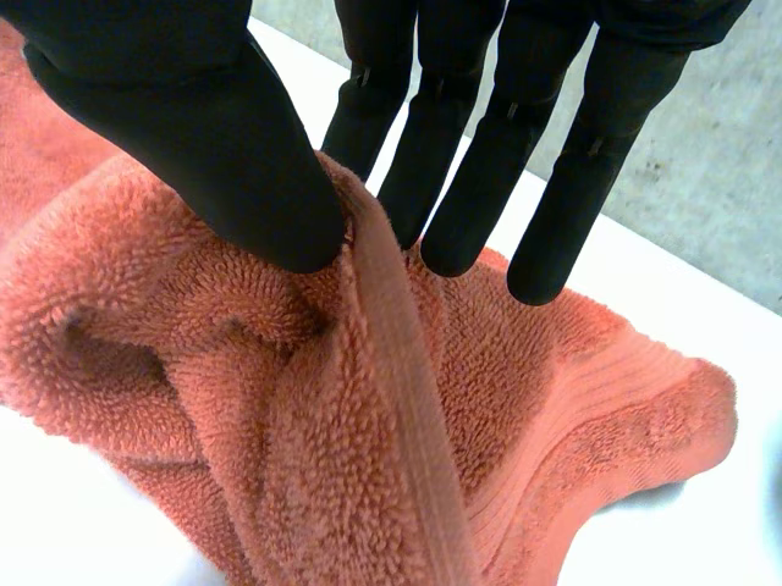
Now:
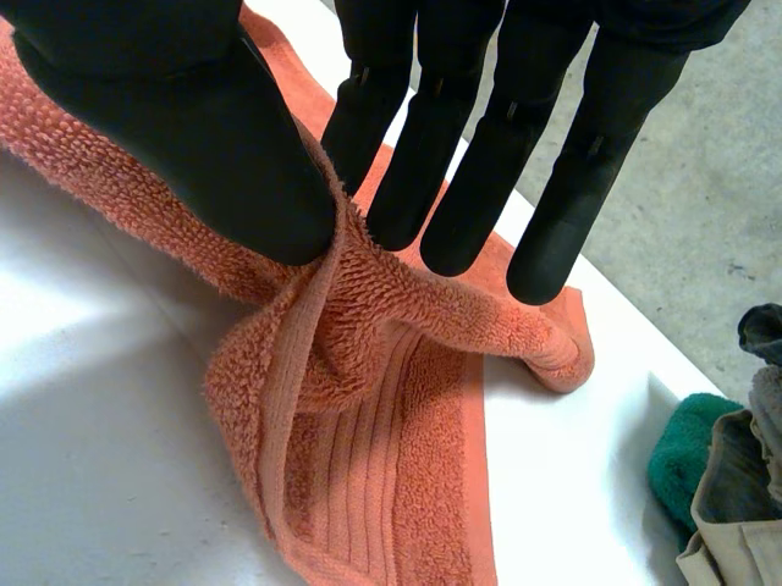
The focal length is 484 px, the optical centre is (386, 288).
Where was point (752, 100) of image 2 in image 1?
out of view
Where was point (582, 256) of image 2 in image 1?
[676, 259]
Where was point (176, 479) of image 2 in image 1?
out of view
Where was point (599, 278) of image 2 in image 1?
[701, 279]
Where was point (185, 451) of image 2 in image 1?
out of view
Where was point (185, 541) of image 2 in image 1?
out of view
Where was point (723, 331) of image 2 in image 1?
out of view
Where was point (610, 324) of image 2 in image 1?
[726, 331]
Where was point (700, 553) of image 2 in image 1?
out of view
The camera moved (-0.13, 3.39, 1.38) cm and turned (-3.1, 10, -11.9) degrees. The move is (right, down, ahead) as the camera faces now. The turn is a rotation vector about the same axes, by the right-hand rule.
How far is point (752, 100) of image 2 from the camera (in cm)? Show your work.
In image 1: out of view, so can't triangulate
Estimated depth ≈ 49.3 cm
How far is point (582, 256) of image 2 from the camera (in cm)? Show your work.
In image 1: (676, 259)
Lens distortion: small
Without the rotation = (676, 259) rotated by (3.1, -10, 11.9) degrees = (574, 284)
Disparity in y = 284 - 256 = 28 px
Pixels from centre = 284 - 288 = -4 px
Depth = (focal length * move down - pixels from centre * move ahead) / disparity = (484 * 3.39 - (-4) * 1.38) / 28 = (1640.76 - (-5.52)) / 28 = 1646.28 / 28 = 58.8 cm
